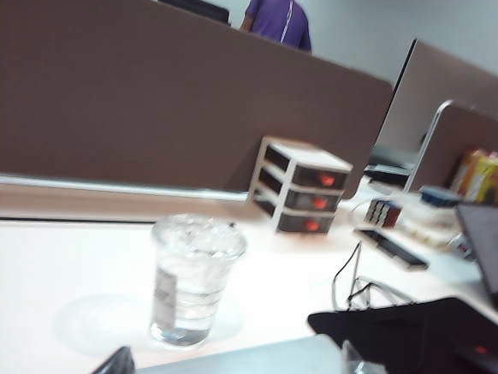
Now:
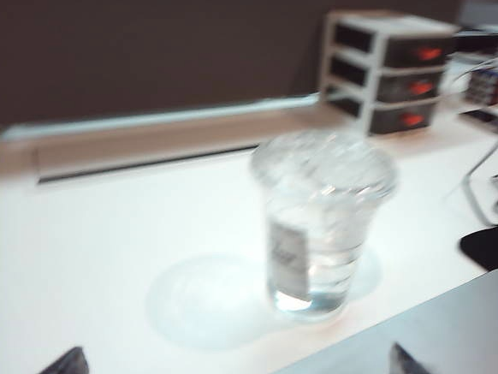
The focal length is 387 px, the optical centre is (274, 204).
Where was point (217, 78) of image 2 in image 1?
[167, 166]
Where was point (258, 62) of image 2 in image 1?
[202, 161]
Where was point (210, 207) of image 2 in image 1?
[129, 261]
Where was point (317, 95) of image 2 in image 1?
[247, 194]
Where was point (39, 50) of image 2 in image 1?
[28, 120]
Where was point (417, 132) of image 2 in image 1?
[316, 236]
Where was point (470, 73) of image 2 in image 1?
[371, 200]
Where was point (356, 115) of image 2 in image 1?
[272, 214]
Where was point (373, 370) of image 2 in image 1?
out of view
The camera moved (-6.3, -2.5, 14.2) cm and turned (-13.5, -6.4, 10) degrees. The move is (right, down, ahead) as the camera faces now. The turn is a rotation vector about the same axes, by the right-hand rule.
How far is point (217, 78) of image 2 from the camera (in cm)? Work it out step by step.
Match in image 1: (167, 166)
Lens distortion: small
Corrected for the turn = (167, 166) rotated by (13.5, 6.4, -10) degrees = (195, 89)
Parallax in x = 195 - 217 = -22 px
Pixels from centre = 195 - 274 = -79 px
Depth = (focal length * move right - pixels from centre * move ahead) / parallax = (387 * (-6.3) - (-79) * 14.2) / (-22) = (-2438.1 - (-1121.8)) / (-22) = -1316.3 / (-22) = 59.8 cm
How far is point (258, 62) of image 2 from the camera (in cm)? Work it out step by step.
Match in image 1: (202, 161)
Lens distortion: small
Corrected for the turn = (202, 161) rotated by (13.5, 6.4, -10) degrees = (229, 76)
Parallax in x = 229 - 258 = -29 px
Pixels from centre = 229 - 274 = -45 px
Depth = (focal length * move right - pixels from centre * move ahead) / parallax = (387 * (-6.3) - (-45) * 14.2) / (-29) = (-2438.1 - (-639)) / (-29) = -1799.1 / (-29) = 62.0 cm
